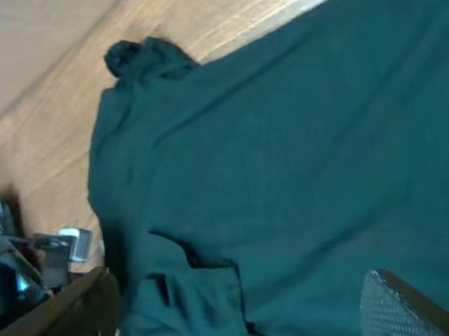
(1) Are my fingertips within 20 centimetres of the garment located at (401, 141)? Reply YES or NO.
Solution: NO.
